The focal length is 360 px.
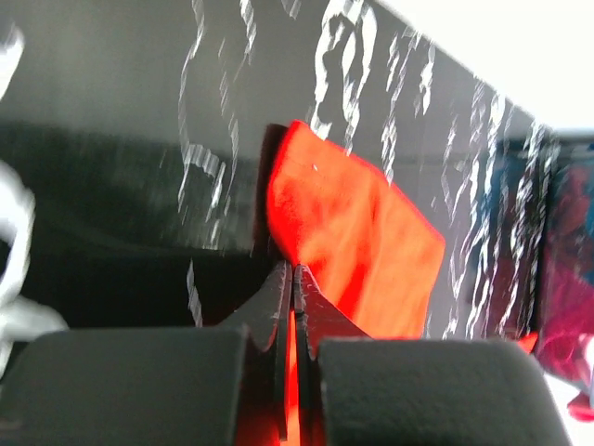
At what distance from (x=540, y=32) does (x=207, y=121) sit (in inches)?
8.18

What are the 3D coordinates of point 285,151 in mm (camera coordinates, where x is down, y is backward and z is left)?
(-29, -142, 5)

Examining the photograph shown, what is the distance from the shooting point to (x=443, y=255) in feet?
0.869

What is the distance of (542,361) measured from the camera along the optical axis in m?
0.502

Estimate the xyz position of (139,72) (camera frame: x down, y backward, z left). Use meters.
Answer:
(-0.044, -0.103, 0.045)

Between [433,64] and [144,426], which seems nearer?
[144,426]

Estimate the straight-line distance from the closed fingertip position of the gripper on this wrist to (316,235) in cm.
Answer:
1.8

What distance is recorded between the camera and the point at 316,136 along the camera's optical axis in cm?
15.4

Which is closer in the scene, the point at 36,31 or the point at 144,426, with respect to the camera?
the point at 144,426

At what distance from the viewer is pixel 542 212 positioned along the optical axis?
0.476m

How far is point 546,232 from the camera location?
482 mm

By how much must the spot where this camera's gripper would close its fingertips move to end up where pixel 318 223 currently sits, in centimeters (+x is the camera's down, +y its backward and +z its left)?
(-2.1, -0.5, -1.1)

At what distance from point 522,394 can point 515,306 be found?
47.4cm

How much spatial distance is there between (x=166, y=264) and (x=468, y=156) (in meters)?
0.246

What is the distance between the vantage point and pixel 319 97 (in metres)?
0.155

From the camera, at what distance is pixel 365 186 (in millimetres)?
175

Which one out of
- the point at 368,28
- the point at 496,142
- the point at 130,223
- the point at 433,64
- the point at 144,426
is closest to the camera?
the point at 144,426

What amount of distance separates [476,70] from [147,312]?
0.279 meters

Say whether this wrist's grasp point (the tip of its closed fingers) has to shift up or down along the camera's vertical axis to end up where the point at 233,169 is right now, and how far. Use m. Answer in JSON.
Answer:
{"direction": "up", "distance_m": 0.040}

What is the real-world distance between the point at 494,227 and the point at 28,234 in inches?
14.14

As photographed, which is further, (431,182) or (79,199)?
(431,182)

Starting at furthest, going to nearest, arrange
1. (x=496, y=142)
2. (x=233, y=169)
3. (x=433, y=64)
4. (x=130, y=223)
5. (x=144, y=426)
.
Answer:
(x=496, y=142)
(x=433, y=64)
(x=233, y=169)
(x=130, y=223)
(x=144, y=426)

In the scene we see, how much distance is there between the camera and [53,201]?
9.2 cm

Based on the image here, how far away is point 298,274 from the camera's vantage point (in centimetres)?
12.6

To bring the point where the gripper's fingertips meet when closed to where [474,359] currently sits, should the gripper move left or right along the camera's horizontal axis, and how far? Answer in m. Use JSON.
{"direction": "right", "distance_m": 0.018}

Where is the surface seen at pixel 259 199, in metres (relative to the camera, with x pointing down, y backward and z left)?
(-0.010, -0.139, 0.015)

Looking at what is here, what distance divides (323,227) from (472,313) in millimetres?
241
